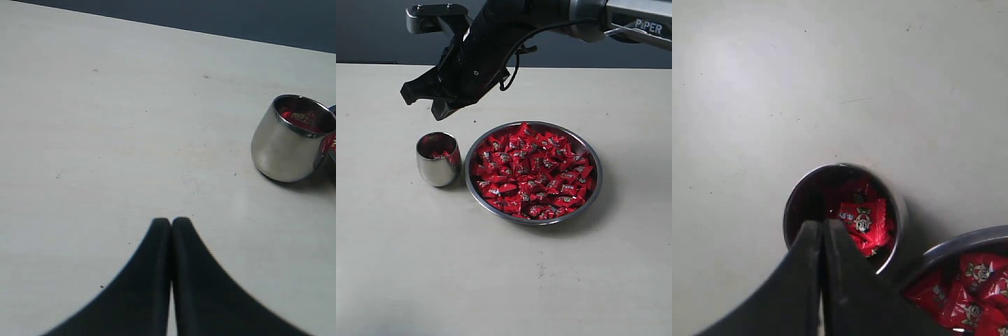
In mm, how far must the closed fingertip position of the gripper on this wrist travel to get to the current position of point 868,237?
96

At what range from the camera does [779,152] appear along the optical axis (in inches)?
11.16

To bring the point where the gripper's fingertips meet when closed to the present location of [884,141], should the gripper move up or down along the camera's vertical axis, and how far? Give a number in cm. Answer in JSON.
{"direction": "up", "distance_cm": 4.7}

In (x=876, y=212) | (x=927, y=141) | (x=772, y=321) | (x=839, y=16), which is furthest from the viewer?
(x=839, y=16)

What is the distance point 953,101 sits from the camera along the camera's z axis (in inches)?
10.27

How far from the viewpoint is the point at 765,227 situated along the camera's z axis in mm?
277

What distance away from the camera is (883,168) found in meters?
0.265

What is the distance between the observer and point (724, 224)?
0.285 metres

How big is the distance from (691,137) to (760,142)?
0.067 meters

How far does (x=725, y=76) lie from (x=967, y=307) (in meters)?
0.260

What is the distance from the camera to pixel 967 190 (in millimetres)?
251

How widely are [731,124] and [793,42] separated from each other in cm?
8.9

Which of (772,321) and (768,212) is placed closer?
(772,321)

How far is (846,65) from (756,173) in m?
0.117

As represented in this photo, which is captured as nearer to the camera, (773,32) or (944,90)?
(944,90)

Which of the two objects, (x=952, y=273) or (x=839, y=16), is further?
(x=839, y=16)

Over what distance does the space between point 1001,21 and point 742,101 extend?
21.5 centimetres

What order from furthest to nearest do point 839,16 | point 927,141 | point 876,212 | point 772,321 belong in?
point 839,16, point 927,141, point 876,212, point 772,321

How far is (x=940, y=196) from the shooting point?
0.834 ft

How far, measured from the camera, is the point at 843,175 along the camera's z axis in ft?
0.723

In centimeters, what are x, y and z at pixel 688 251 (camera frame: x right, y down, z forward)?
(-12.6, 6.9, 28.8)

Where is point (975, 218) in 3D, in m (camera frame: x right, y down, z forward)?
(0.094, 0.035, 0.247)

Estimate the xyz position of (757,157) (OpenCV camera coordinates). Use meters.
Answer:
(-0.069, -0.009, 0.287)

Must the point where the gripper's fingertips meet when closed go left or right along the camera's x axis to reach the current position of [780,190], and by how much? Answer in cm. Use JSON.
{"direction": "left", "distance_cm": 4.2}

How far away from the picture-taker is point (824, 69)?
0.285m

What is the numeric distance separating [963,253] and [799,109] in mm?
163

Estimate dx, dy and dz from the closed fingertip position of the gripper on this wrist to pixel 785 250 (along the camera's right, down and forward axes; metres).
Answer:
(-0.037, 0.038, 0.150)
